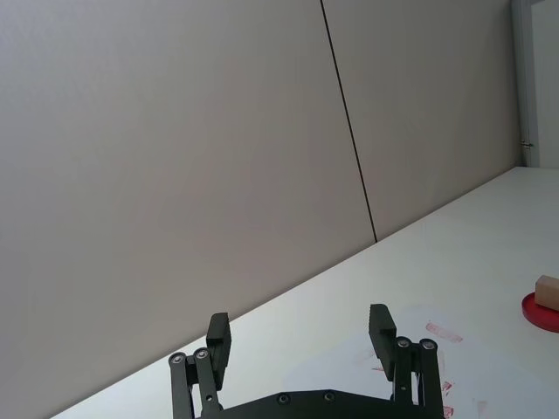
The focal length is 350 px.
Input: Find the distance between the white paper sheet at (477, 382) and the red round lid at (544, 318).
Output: 11.2 centimeters
